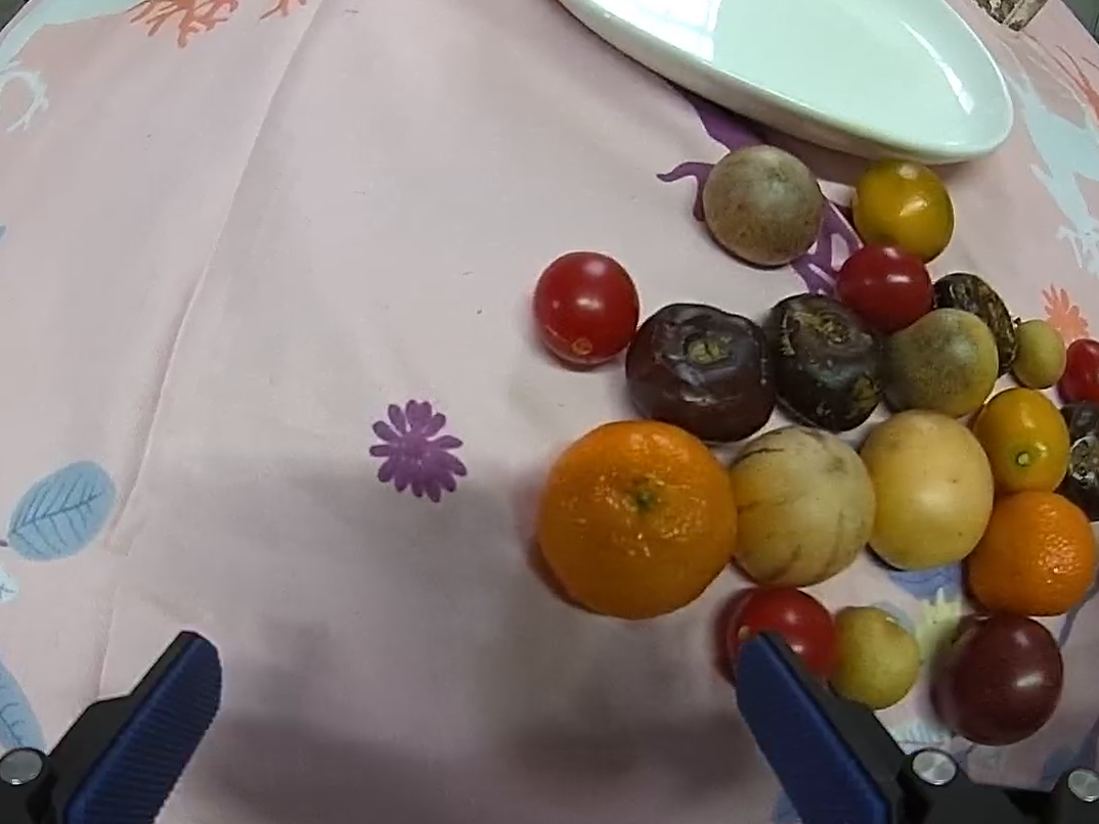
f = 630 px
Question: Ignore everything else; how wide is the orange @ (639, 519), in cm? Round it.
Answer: 5 cm

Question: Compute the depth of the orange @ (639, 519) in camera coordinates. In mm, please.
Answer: 126 mm

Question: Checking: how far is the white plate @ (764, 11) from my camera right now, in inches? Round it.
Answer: 9 in

